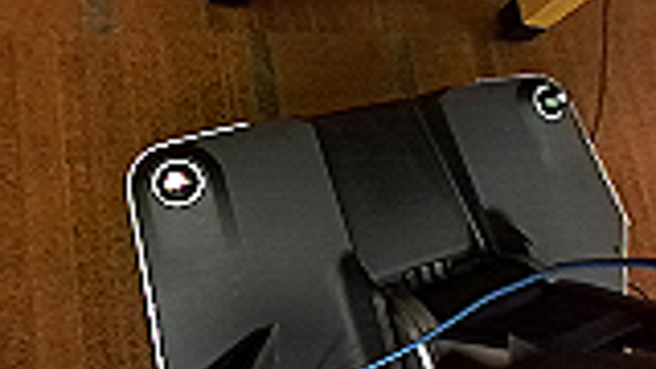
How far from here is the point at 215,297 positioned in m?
0.40

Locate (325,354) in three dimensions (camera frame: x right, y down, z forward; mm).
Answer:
(-2, 182, 396)

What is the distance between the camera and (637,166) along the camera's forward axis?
3.318 ft

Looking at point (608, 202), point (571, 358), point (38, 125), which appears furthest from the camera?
point (38, 125)

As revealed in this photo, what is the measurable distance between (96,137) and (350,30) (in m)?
0.55

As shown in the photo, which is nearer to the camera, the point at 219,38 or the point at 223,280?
the point at 223,280

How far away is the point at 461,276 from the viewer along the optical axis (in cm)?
40.2

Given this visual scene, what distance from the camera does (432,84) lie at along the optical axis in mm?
867

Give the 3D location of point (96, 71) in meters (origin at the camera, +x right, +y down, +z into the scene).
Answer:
(-0.417, -0.203, 0.674)

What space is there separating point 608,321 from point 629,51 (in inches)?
44.64

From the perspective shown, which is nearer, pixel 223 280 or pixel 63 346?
pixel 223 280

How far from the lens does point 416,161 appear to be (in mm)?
526

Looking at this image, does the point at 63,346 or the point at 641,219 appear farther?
the point at 641,219

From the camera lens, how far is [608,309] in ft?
0.94

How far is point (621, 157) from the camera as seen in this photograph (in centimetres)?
100.0

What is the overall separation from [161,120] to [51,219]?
0.795ft

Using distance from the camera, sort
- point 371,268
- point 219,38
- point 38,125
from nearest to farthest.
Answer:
point 371,268 → point 38,125 → point 219,38

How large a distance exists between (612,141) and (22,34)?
136.0 cm

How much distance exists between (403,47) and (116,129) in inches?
24.59

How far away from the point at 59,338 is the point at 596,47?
55.04 inches

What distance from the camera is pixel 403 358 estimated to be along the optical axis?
36.4 centimetres

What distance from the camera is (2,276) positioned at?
23.42 inches

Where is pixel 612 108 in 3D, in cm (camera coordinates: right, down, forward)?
(78.4, -20.9, 101.3)
